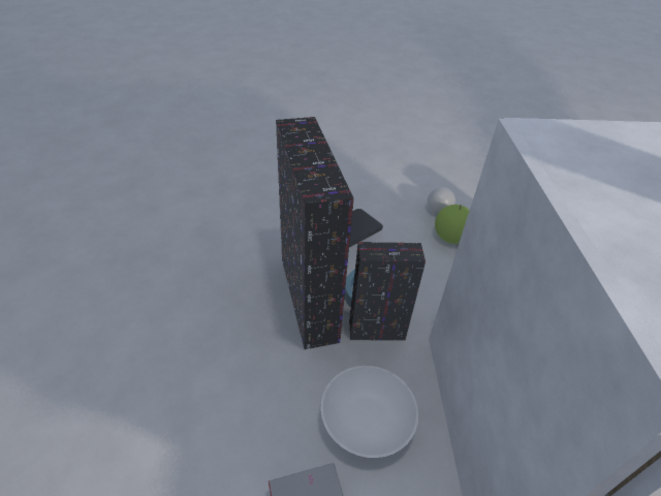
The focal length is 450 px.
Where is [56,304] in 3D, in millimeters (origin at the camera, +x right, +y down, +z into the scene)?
(-443, 91, 730)

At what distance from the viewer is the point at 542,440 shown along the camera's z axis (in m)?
0.360

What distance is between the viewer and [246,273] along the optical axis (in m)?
0.798

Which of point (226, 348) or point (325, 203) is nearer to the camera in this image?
point (325, 203)

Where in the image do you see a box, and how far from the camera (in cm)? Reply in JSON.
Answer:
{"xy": [384, 289], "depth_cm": 62.4}

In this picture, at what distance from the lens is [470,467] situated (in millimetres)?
518

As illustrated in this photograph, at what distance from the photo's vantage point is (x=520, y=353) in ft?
1.316

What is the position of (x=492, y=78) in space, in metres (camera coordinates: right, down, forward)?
(0.533, -0.560, 1.492)

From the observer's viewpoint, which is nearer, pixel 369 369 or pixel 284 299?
pixel 369 369

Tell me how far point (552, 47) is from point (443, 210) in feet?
4.259

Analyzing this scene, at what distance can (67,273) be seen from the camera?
2.560 feet

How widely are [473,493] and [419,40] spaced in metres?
1.633

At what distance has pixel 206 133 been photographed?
3.766ft

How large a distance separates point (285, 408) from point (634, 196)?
1.554 ft

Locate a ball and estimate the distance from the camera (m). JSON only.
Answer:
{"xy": [440, 198], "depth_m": 0.904}

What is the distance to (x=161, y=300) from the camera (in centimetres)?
74.5

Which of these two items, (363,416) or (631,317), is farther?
(363,416)

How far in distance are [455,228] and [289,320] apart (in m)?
0.349

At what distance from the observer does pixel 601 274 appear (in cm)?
29.7

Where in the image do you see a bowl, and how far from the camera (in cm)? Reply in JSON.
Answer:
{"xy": [369, 411], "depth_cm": 61.3}
